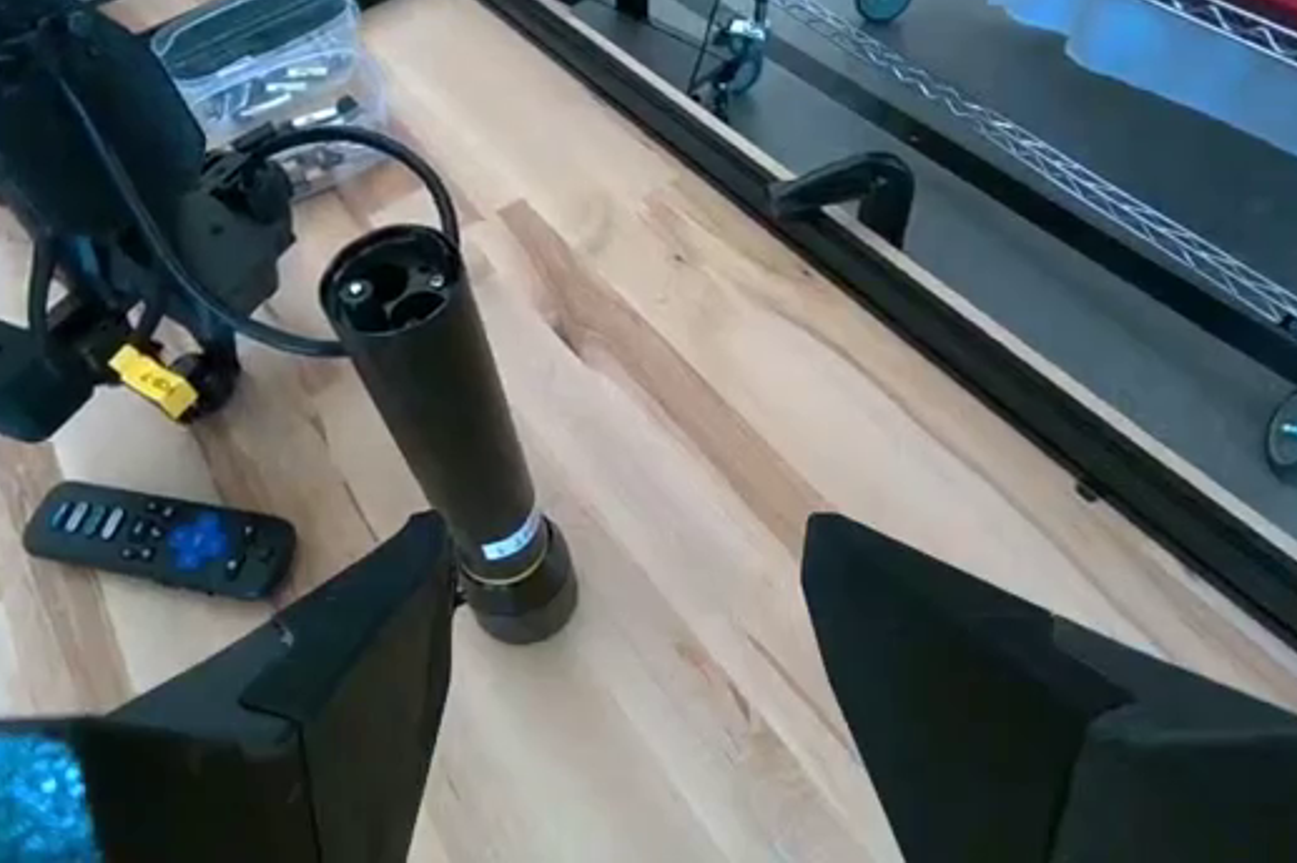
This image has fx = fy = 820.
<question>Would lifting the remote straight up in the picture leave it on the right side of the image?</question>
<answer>no</answer>
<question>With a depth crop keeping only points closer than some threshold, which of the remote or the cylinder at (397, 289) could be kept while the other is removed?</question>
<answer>the cylinder</answer>
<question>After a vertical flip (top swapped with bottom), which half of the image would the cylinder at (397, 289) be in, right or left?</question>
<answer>left</answer>
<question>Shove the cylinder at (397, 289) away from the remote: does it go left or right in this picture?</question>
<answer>right</answer>
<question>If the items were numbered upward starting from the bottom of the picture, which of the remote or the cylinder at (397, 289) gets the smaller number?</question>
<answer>the remote</answer>
